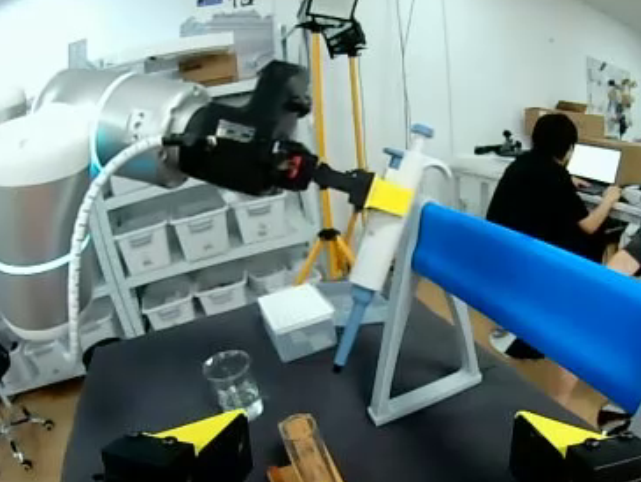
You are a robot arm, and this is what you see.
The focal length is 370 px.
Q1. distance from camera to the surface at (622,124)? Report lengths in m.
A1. 3.31

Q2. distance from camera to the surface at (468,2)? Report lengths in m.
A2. 2.44

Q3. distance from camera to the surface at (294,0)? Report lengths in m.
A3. 2.11

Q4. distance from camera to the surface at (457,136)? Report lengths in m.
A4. 2.74

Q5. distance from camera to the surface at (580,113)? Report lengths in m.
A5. 2.81

